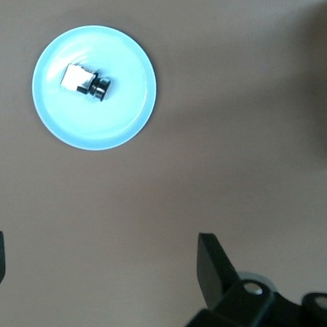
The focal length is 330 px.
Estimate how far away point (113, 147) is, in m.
0.51
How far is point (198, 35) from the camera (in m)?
0.49
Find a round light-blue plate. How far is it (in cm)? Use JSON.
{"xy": [130, 114], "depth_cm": 50.9}
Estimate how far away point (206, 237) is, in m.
0.14
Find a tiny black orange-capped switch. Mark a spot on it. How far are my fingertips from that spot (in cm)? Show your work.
Where the fingertips would meet: pixel (100, 251), depth ≈ 16.4 cm
Tiny black orange-capped switch: pixel (88, 83), depth ≈ 49.0 cm
Ahead = object depth - fingertip depth = 49.0 - 16.4 = 32.6 cm
Right of the fingertips ≈ -3.8 cm
Down from the fingertips ≈ -12.8 cm
Straight-line distance = √(ahead² + right² + down²) = √(32.6² + (-3.8)² + (-12.8)²) = 35.2 cm
